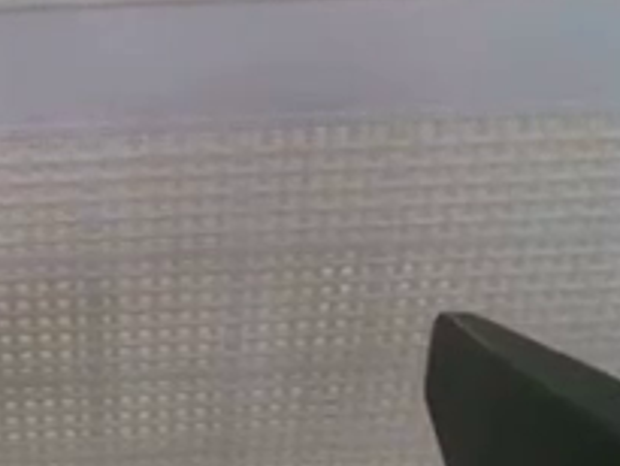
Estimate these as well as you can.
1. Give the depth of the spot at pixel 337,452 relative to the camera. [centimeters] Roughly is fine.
Around 17 cm
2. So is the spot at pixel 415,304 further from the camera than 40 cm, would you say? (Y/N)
N
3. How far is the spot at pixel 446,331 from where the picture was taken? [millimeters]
Around 111 mm
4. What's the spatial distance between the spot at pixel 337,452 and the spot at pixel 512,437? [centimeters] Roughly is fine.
Around 7 cm
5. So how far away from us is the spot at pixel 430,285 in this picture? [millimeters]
Around 155 mm
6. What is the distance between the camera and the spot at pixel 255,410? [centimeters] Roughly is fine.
Around 16 cm
